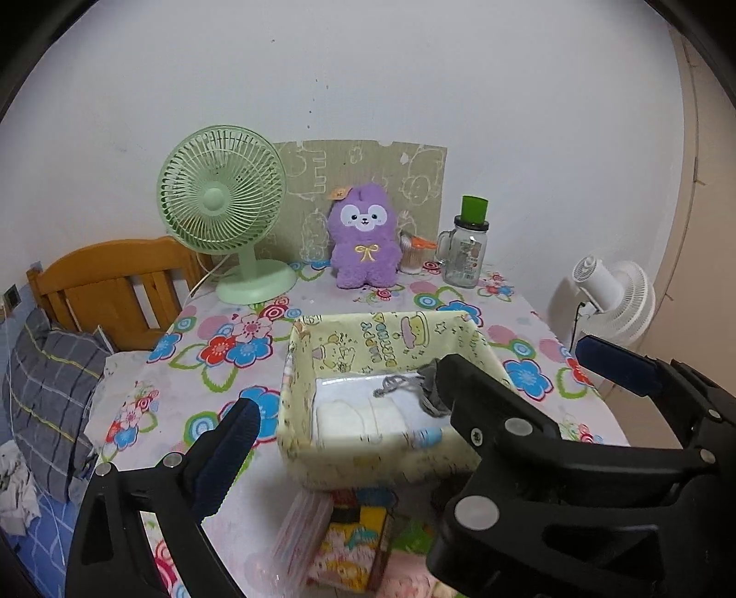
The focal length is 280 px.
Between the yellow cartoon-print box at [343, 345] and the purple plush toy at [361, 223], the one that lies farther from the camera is the purple plush toy.
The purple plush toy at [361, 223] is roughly 4.9 inches across.
